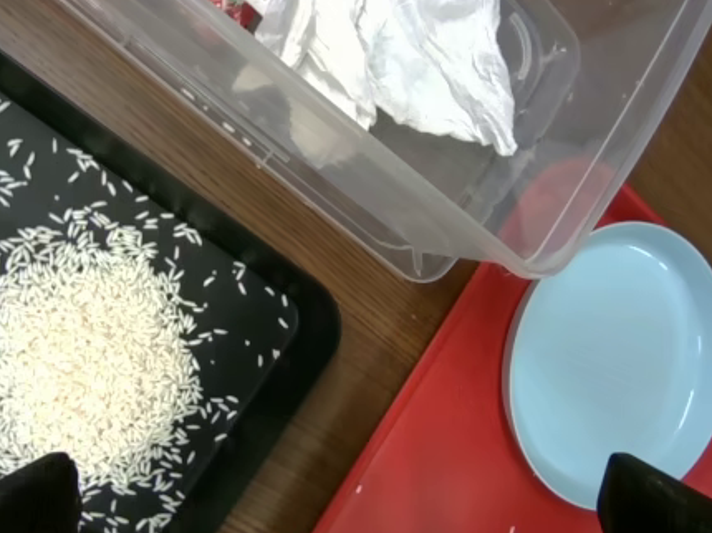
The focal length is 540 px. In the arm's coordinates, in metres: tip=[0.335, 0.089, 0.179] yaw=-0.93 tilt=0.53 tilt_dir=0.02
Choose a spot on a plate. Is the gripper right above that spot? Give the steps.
Plate: pixel (620, 341)
Spot straight below the gripper: (222, 347)
Offset right in the picture ≈ 0.260 m
Offset up in the picture ≈ -0.007 m
Picture right, in the arm's axes = (cos(yaw), sin(yaw)) = (cos(-0.93), sin(-0.93)) = (0.598, -0.802)
Picture up, in the arm's axes = (-sin(yaw), cos(yaw)) = (0.802, 0.598)
Move = offset right × picture right + offset up × picture up = 0.260 × (0.598, -0.802) + (-0.007) × (0.802, 0.598) = (0.150, -0.213) m
Target = tip + move = (0.335, 0.089) + (0.150, -0.213) = (0.485, -0.124) m
Distance to move = √(0.150² + (-0.213)²) = 0.261 m
Lined up (within 0.02 m)? 0.261 ≥ 0.02, so no
